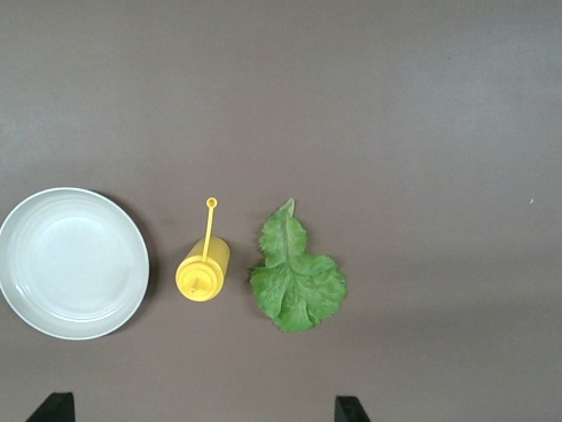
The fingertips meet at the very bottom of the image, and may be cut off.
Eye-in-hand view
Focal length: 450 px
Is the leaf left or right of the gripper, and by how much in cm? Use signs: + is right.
9.4

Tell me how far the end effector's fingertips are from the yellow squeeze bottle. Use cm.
27.0

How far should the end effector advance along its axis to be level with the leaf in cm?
40.7

